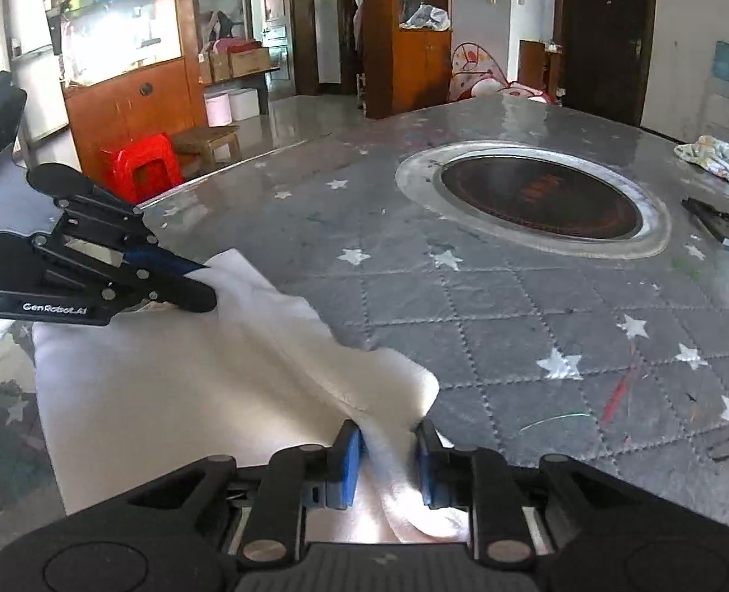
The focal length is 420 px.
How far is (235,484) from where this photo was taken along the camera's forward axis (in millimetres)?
75

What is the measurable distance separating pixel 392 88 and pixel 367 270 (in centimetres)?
328.4

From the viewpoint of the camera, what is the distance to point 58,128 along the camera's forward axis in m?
1.346

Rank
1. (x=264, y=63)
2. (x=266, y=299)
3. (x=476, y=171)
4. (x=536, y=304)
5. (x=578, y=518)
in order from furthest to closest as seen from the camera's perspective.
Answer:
(x=264, y=63) → (x=476, y=171) → (x=536, y=304) → (x=266, y=299) → (x=578, y=518)

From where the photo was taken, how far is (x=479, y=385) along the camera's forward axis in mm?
204

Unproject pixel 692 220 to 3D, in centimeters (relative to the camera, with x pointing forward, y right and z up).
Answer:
(36.6, 38.1, 9.8)

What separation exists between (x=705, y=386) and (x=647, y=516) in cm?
20.6

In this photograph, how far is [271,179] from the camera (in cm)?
45.8

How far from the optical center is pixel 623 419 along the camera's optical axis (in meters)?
0.176

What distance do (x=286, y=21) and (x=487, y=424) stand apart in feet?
17.018

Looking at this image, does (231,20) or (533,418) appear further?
(231,20)

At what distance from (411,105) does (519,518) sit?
3697mm

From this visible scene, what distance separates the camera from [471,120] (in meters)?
0.662

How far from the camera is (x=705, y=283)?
0.882 ft

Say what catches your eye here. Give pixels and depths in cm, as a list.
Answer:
- red stool (144, 165): 160.2 cm

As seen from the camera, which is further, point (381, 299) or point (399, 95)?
point (399, 95)

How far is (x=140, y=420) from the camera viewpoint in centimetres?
17.0

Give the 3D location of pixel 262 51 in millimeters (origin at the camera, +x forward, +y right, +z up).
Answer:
(3502, -1027, 2440)
